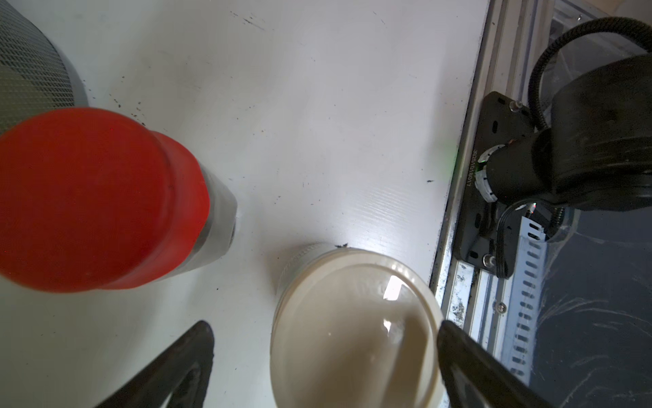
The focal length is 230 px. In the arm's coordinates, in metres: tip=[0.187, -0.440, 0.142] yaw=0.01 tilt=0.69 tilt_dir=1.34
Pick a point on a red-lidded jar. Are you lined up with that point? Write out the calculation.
Red-lidded jar: at (116, 214)
Where the gripper would land if it went straight down: (300, 288)
Offset right in the picture: about -0.078 m
Offset up in the picture: about 0.044 m
Picture right, in the arm's axes = (cos(yaw), sin(yaw)) = (cos(0.01), sin(0.01)) = (1.000, 0.010)
Picture up, in the arm's axes = (-sin(yaw), cos(yaw)) = (-0.010, 1.000)
Move = offset right * picture right + offset up * picture up = -0.078 * (1.000, 0.010) + 0.044 * (-0.010, 1.000) = (-0.078, 0.043) m
Goal = tip + move = (0.187, -0.440) + (-0.078, 0.043) = (0.109, -0.397) m
Distance to move = sqrt((-0.078)^2 + 0.043^2) = 0.089 m
Lined up (within 0.02 m)? 0.089 >= 0.02, so no
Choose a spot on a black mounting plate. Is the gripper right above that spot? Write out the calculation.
Black mounting plate: at (503, 125)
Where the gripper would land if it went straight down: (300, 288)
Offset right in the picture: about 0.235 m
Offset up in the picture: about 0.169 m
Picture right, in the arm's axes = (cos(yaw), sin(yaw)) = (cos(0.01), sin(0.01)) = (1.000, 0.010)
Picture up, in the arm's axes = (-sin(yaw), cos(yaw)) = (-0.010, 1.000)
Move = offset right * picture right + offset up * picture up = 0.235 * (1.000, 0.010) + 0.169 * (-0.010, 1.000) = (0.233, 0.171) m
Goal = tip + move = (0.187, -0.440) + (0.233, 0.171) = (0.420, -0.269) m
Distance to move = sqrt(0.233^2 + 0.171^2) = 0.289 m
Lined up (within 0.02 m)? 0.289 >= 0.02, so no
